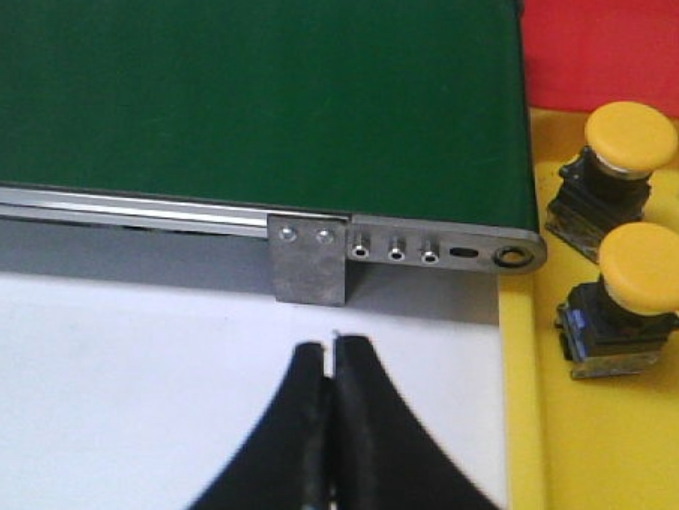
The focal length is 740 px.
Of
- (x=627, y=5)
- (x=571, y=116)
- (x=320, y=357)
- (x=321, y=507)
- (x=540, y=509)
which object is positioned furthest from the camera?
(x=627, y=5)

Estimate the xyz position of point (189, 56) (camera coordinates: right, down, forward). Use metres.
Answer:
(-0.072, -0.095, 0.346)

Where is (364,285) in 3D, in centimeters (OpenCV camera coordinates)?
(1.2, 1.5, 36.4)

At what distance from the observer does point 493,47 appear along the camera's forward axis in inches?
13.90

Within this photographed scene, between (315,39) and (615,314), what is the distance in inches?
7.27

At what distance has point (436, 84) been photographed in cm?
33.9

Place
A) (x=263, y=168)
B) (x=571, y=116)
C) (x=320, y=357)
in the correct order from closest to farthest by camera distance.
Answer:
(x=320, y=357), (x=263, y=168), (x=571, y=116)

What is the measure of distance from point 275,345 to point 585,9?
0.306m

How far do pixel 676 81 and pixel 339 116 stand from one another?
0.236m

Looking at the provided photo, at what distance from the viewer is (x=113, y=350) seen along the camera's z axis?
34.4cm

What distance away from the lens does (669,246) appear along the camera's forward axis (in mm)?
284

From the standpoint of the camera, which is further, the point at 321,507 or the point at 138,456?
the point at 138,456

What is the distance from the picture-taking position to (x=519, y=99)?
0.336m

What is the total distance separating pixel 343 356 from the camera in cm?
10.6

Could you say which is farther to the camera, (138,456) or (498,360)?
(498,360)

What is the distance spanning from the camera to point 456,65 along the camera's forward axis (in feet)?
1.136

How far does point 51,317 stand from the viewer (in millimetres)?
352

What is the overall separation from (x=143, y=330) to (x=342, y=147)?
0.420ft

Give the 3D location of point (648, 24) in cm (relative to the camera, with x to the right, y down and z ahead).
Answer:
(19.8, -14.7, 46.9)

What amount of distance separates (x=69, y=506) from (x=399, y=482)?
0.885 feet

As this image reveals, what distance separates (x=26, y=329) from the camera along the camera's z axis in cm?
34.9

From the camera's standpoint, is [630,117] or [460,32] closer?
[630,117]

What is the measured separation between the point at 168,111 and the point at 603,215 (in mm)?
204
